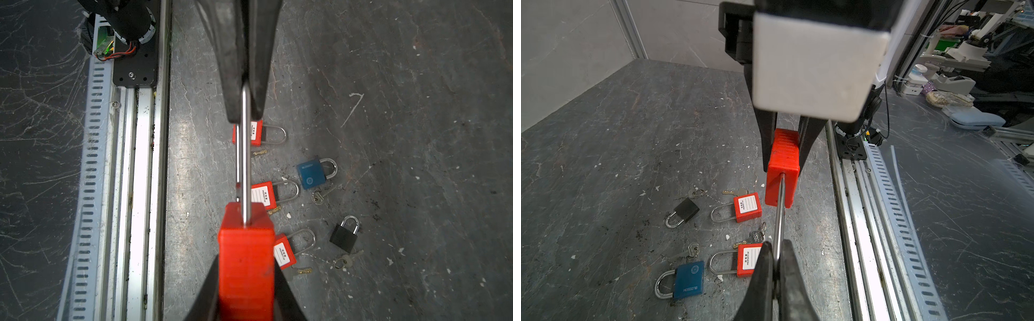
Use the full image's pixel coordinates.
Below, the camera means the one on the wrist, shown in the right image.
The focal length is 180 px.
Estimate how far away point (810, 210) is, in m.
0.348
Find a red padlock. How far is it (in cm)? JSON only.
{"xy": [783, 166], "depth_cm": 11.0}
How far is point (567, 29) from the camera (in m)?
0.483
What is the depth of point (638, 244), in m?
0.282
